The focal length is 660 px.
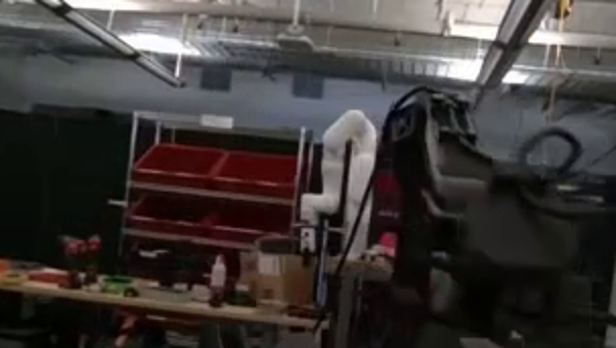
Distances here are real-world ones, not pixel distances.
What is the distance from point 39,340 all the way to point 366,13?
2.802m

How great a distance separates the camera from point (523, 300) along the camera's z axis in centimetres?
35.7

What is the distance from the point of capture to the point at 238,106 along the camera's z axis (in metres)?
5.123

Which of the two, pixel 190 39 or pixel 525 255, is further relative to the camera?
pixel 190 39

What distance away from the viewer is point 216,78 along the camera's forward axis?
204.22 inches

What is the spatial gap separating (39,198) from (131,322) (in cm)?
163.2

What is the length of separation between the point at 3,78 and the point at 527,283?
5.537 meters

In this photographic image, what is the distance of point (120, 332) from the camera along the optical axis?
298.4 cm

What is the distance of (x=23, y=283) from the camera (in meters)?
2.925

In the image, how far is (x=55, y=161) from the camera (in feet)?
14.250

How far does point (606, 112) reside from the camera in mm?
4900

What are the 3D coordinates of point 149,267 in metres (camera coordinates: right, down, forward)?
(-0.796, 0.476, 3.320)

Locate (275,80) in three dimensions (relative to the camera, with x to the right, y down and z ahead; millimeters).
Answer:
(-240, -697, 5160)

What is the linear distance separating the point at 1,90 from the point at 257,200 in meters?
2.804

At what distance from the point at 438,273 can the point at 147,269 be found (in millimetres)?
3092

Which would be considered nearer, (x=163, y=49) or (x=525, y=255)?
(x=525, y=255)

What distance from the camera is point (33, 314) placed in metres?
3.045

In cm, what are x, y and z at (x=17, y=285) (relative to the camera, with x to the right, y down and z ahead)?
(-128.3, 49.8, 291.6)

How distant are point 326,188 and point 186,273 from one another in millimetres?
942

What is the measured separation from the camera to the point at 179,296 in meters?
3.001
